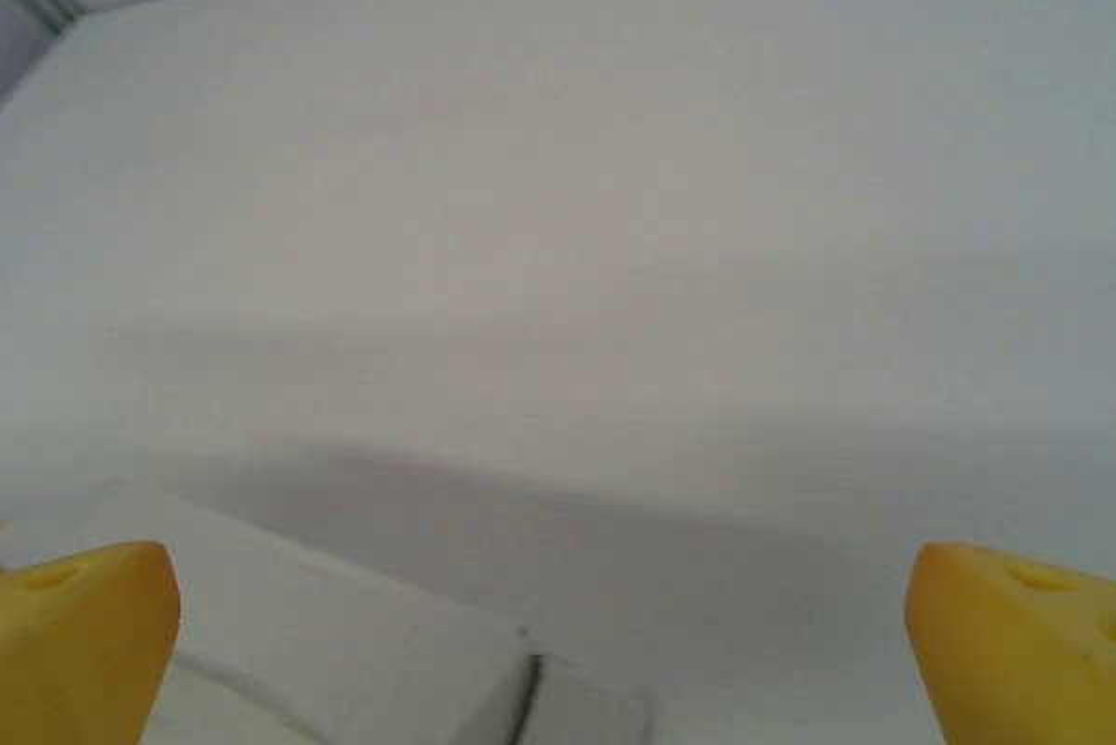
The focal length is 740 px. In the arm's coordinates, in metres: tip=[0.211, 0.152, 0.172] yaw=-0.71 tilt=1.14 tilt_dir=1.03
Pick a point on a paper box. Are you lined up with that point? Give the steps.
Paper box: pixel (314, 633)
Spot straight below the gripper: (743, 730)
Offset right in the image ≈ -0.079 m
Offset up in the image ≈ 0.011 m
Image right, in the arm's axes = (cos(yaw), sin(yaw)) = (cos(-0.71), sin(-0.71)) = (0.758, -0.652)
Image up, in the arm's axes = (-sin(yaw), cos(yaw)) = (0.652, 0.758)
Move = offset right · image right + offset up · image up = -0.079 · (0.758, -0.652) + 0.011 · (0.652, 0.758) = (-0.053, 0.060) m
Target = tip + move = (0.211, 0.152) + (-0.053, 0.060) = (0.158, 0.212) m
Length of the move = √((-0.053)² + 0.060²) = 0.080 m
Lined up (within 0.02 m)? 0.080 ≥ 0.02, so no
